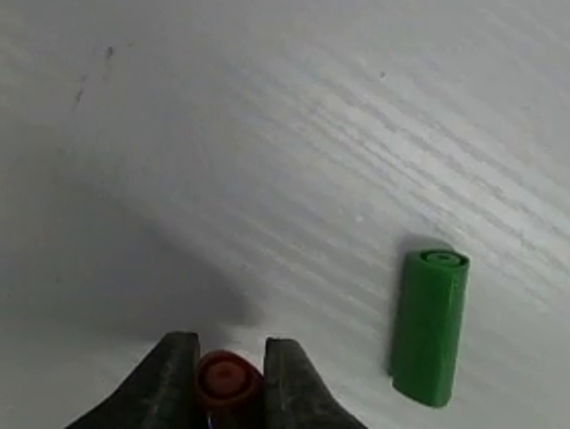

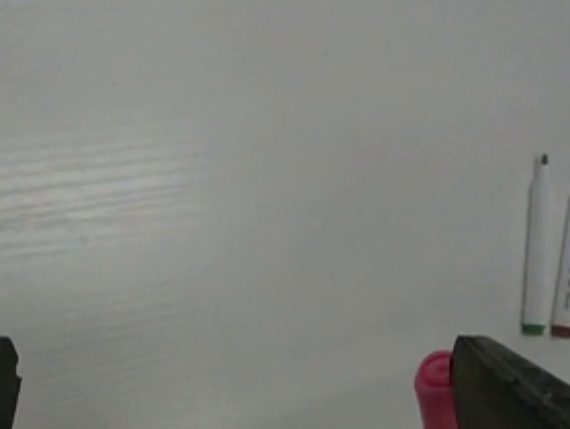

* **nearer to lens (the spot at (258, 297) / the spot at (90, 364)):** spot at (90, 364)
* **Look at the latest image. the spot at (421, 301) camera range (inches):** 17
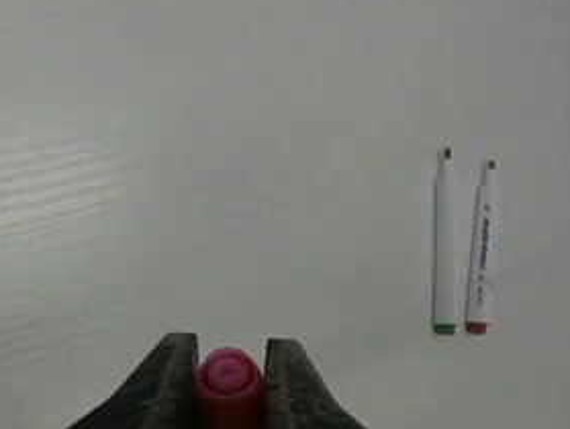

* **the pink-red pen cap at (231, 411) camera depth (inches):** 5
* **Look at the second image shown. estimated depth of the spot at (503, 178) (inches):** 19
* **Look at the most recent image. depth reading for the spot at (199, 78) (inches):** 15
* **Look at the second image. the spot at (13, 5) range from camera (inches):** 12
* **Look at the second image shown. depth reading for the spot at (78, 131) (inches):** 12
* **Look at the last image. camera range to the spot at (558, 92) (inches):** 23
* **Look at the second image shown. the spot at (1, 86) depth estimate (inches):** 12
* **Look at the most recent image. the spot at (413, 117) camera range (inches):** 19
